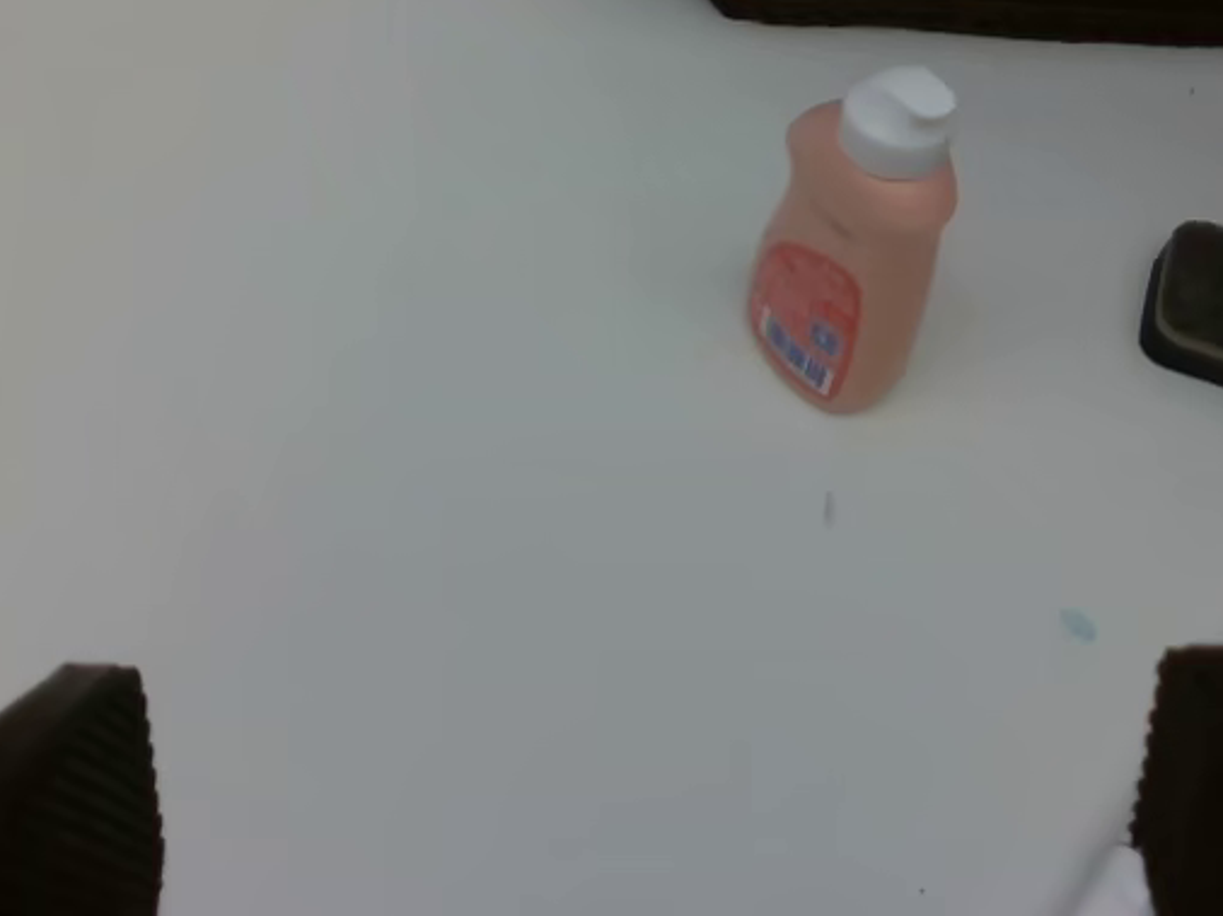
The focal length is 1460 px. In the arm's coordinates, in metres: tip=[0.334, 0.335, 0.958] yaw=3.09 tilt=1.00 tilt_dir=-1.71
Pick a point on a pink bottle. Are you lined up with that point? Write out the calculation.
Pink bottle: at (849, 262)
Where the gripper would land if lowered vertically: below the image
Offset right in the image ≈ 0.085 m
Offset up in the image ≈ 0.187 m
Image right, in the arm's axes = (cos(yaw), sin(yaw)) = (cos(3.09), sin(3.09)) = (-0.999, 0.052)
Image up, in the arm's axes = (-sin(yaw), cos(yaw)) = (-0.052, -0.999)
Move = offset right × image right + offset up × image up = 0.085 × (-0.999, 0.052) + 0.187 × (-0.052, -0.999) = (-0.095, -0.182) m
New position = tip + move = (0.334, 0.335) + (-0.095, -0.182) = (0.239, 0.153) m
Length of the move = √((-0.095)² + (-0.182)²) = 0.205 m
Lined up (within 0.02 m)? 0.205 ≥ 0.02, so no
